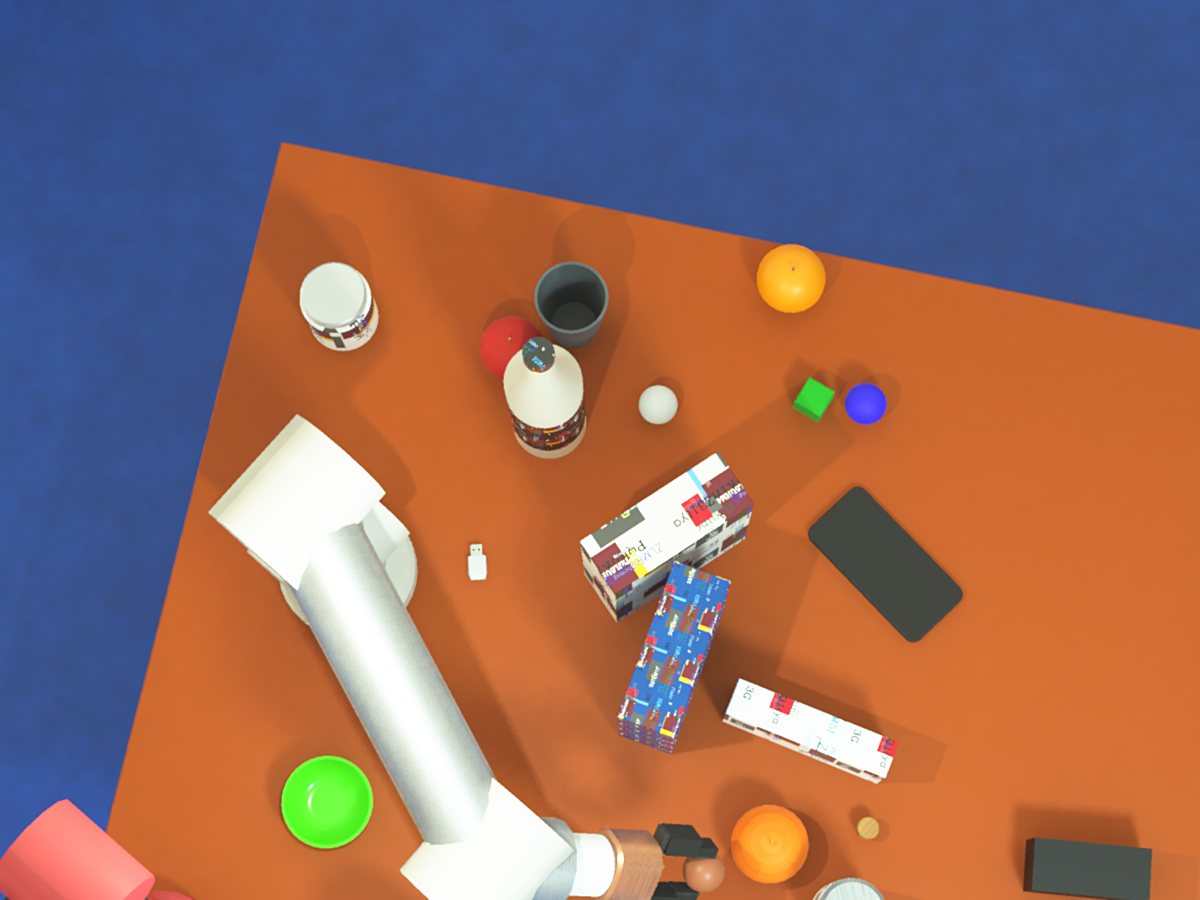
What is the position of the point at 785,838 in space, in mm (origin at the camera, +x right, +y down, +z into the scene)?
(180, 378, 2373)

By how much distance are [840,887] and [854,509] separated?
1.318ft

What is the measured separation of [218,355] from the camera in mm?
3390

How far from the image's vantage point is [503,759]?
2461 millimetres

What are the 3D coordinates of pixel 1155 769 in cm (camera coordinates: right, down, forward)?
(55.8, 32.1, 245.0)

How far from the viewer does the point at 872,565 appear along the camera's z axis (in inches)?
97.93

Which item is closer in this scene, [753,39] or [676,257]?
[676,257]

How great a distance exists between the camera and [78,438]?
336.9 cm

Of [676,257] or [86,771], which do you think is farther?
[86,771]

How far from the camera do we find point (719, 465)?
2.309 meters

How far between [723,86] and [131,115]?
84.1cm

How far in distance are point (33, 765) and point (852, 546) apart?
1.328 meters

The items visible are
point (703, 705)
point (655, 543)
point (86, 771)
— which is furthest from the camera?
point (86, 771)

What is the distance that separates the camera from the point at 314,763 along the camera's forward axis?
2.438 m

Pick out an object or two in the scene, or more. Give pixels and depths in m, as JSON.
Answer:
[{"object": "cylinder", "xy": [867, 828], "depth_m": 2.421}]

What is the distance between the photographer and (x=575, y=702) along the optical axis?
247.2cm

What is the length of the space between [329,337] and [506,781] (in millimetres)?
485

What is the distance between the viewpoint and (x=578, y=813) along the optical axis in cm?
244.9
